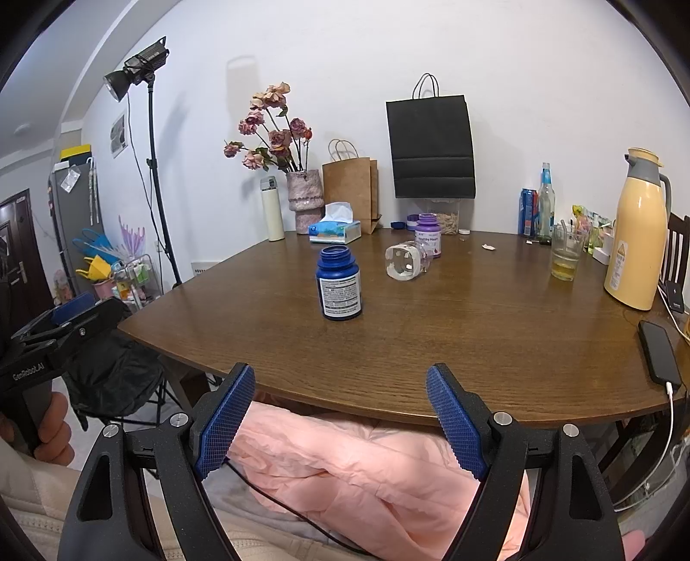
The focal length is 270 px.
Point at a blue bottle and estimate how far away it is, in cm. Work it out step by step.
Position in the image: (339, 284)
Edge pixels: (316, 284), (360, 281)
Size in pixels = √((360 − 316)² + (284 − 281)²) = 44 px
True size ≈ 6.0 cm
Depth = focal length × true size / size in pixels = 270 × 6.0 / 44 = 36.8 cm
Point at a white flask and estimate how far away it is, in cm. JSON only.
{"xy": [272, 208], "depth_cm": 86.9}
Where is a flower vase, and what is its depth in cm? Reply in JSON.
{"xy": [305, 201], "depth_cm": 88.7}
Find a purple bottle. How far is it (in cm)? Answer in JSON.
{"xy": [428, 235], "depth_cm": 55.5}
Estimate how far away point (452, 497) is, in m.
0.16
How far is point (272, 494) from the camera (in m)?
0.24
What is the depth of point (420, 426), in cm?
23.7
